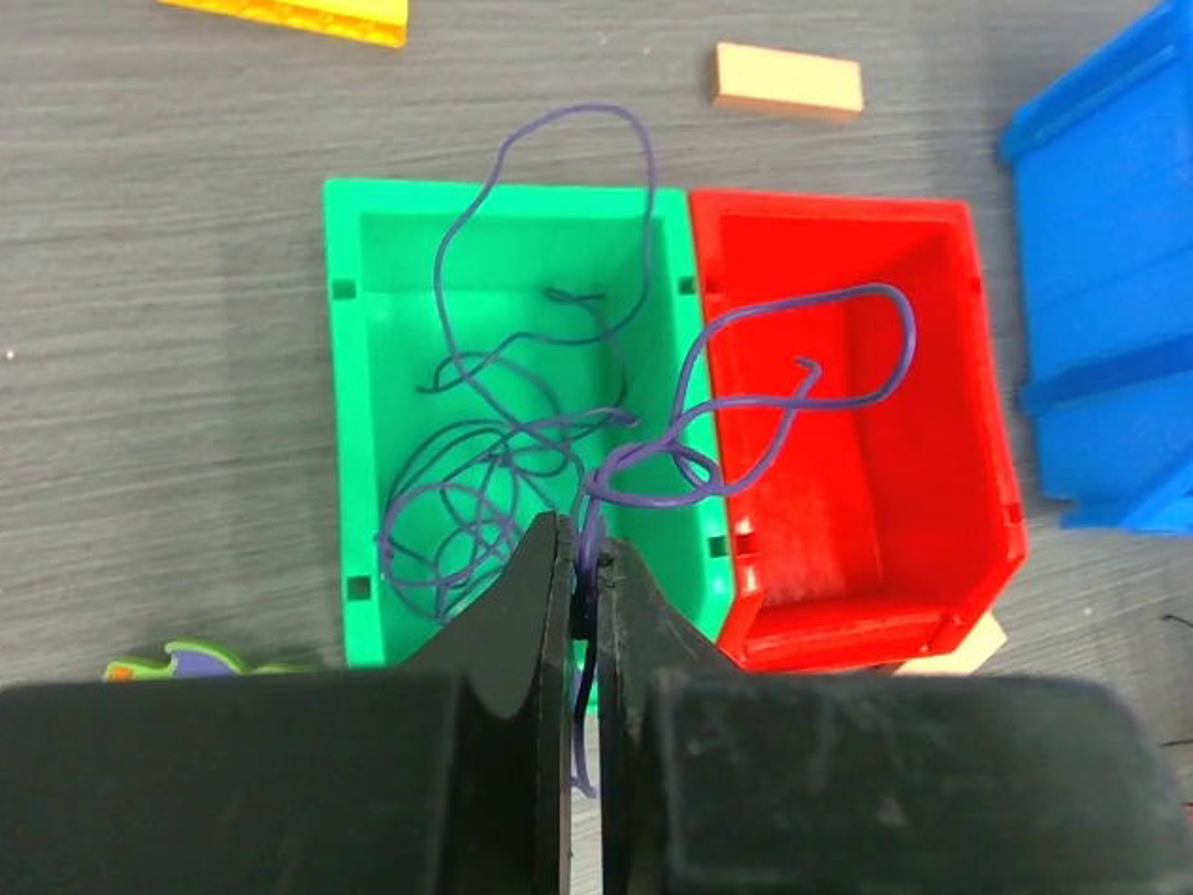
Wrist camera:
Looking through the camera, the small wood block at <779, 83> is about 38 centimeters away.
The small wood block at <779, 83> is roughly 3 centimeters across.
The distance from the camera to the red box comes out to 37 centimeters.
